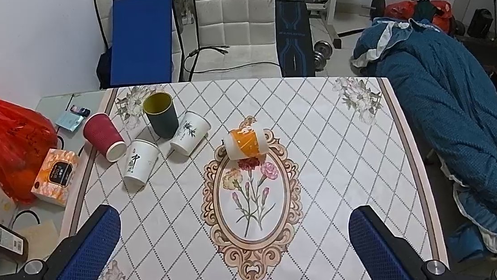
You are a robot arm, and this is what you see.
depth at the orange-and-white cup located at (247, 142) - 23.2 inches
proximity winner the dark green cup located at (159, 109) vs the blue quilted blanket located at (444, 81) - The dark green cup
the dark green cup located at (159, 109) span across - 2.6 inches
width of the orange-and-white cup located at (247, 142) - 3.6 inches
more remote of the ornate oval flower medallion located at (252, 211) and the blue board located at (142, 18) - The blue board
